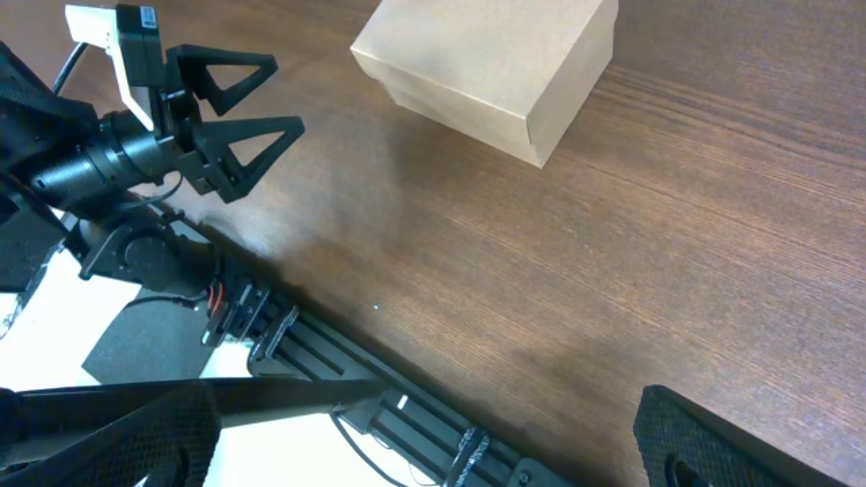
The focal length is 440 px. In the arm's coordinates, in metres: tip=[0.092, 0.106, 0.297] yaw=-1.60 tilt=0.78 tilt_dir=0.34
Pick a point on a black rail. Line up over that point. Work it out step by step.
Black rail: at (366, 372)
Spot straight below the gripper: (552, 379)
Gap right in the image ≈ -0.170 m
Gap up in the image ≈ 0.005 m
Image right, in the arm's axes = (cos(yaw), sin(yaw)) = (cos(-1.60), sin(-1.60)) = (-0.029, -1.000)
Image up, in the arm's axes = (-sin(yaw), cos(yaw)) = (1.000, -0.029)
Move = gap right × image right + gap up × image up = -0.170 × (-0.029, -1.000) + 0.005 × (1.000, -0.029) = (0.010, 0.170) m
New position = tip + move = (0.092, 0.106) + (0.010, 0.170) = (0.102, 0.276) m
Distance to move = √(0.010² + 0.170²) = 0.170 m
Lined up already (within 0.02 m)? 0.170 ≥ 0.02, so no
